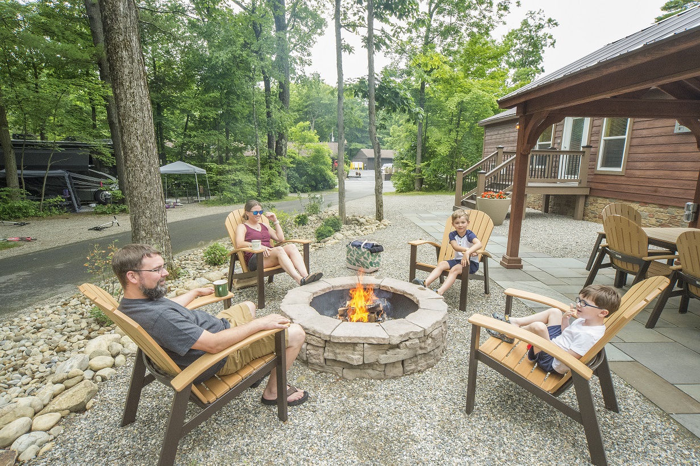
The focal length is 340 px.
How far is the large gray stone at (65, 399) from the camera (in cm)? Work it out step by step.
Endpoints: (39, 414), (96, 383)
True size ≈ 40.8 cm
Size in pixels = √((96 - 39)² + (414 - 383)²) = 65 px
Depth = focal length · true size / size in pixels = 340 · 40.8 / 65 = 213.4 cm
